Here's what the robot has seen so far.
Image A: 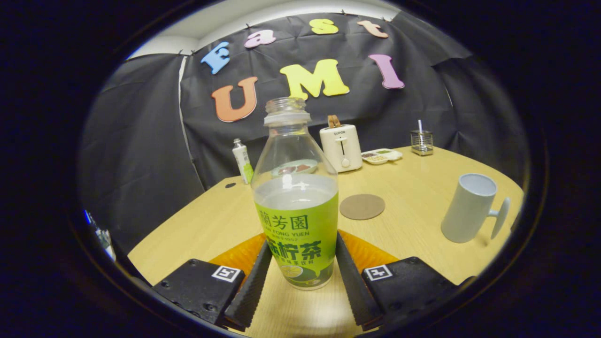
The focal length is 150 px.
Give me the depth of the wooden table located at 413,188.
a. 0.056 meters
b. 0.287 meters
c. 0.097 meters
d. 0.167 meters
b
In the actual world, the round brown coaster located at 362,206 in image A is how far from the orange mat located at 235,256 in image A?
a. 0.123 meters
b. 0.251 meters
b
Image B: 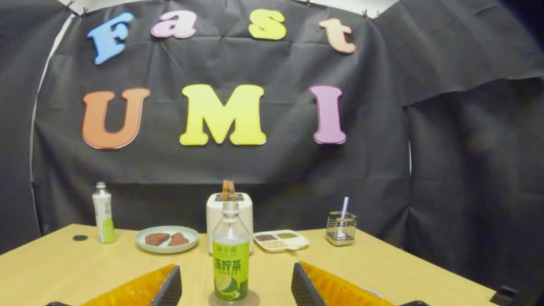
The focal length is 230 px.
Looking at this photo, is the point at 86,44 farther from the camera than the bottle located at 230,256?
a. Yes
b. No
a
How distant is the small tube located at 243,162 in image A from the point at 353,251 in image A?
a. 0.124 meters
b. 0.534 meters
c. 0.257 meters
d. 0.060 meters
b
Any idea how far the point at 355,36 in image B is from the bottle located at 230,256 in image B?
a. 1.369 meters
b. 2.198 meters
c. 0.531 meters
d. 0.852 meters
a
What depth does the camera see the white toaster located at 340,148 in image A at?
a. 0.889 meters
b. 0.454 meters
b
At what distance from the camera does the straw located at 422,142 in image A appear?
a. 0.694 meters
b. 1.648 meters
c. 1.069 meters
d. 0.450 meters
d
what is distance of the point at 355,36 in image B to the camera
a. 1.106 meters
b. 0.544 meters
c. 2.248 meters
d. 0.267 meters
a
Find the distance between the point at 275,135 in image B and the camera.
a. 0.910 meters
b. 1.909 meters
a
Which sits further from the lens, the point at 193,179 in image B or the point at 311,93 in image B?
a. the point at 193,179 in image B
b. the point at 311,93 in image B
b
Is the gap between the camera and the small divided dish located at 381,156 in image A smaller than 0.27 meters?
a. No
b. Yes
a
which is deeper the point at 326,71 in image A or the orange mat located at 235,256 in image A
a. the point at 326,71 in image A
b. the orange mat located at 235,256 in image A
a
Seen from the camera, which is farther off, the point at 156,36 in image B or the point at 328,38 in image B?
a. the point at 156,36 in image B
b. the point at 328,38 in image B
b
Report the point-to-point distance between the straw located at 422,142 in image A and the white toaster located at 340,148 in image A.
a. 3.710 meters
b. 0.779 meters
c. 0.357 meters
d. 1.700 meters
c
